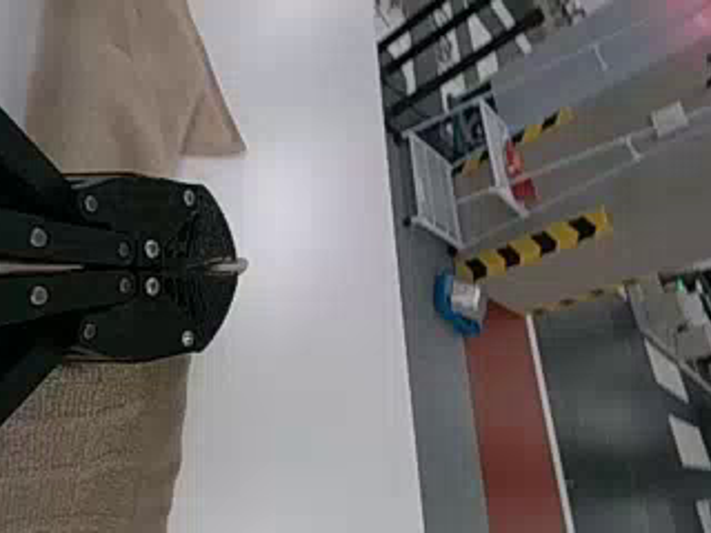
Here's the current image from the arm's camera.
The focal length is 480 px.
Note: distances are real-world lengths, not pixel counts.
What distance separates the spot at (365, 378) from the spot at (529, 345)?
It comes to 2.72 metres.

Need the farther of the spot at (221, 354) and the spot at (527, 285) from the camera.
the spot at (527, 285)

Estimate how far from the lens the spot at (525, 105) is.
Somewhere near 2.59 metres.

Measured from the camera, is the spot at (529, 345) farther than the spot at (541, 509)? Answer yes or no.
yes

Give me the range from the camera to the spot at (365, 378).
Around 0.52 metres.

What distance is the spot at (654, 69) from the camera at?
Close to 2.12 metres.

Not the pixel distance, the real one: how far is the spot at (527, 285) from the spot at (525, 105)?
It comes to 1.00 metres.

